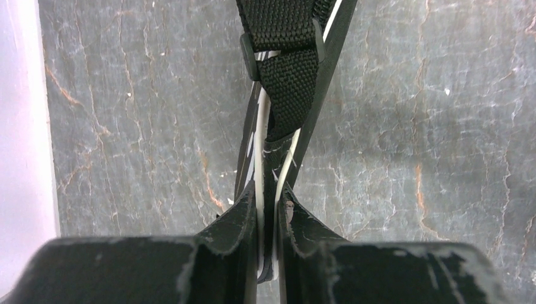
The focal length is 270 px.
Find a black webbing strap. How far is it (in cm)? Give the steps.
Position in the image: (278, 25)
Endpoints: (258, 70), (317, 57)
Size in pixels = sqrt((317 - 258)**2 + (70 - 57)**2) = 60 px
Physical size ~ 2.3 cm
Distance from the camera = focal length * physical size / size in pixels = 270 * 2.3 / 60 = 10.3 cm
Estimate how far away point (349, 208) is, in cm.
33.7
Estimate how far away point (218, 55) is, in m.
0.332
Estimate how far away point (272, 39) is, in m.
0.099
